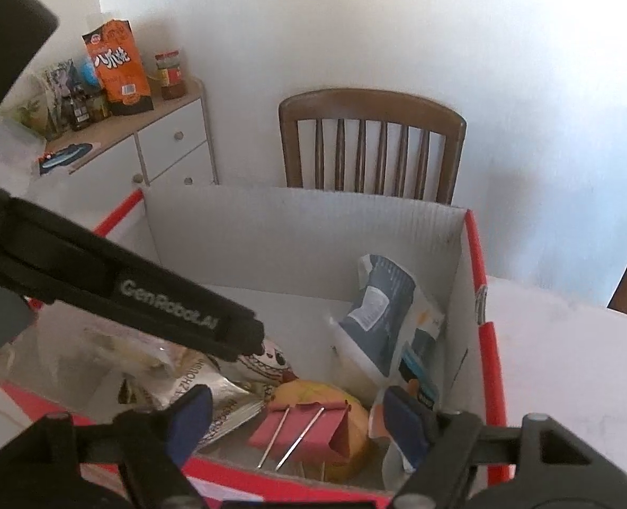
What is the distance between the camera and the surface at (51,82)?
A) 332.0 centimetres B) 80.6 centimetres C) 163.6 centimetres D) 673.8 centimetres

B

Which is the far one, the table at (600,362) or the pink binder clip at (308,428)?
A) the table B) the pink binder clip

A

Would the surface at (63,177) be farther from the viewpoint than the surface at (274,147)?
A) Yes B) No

B

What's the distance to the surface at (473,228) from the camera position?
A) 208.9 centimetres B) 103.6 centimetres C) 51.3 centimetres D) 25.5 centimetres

D

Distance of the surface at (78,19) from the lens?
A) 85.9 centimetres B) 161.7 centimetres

A

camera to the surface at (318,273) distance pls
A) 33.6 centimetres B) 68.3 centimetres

A

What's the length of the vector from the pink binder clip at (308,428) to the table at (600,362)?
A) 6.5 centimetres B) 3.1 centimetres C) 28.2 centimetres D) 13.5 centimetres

C

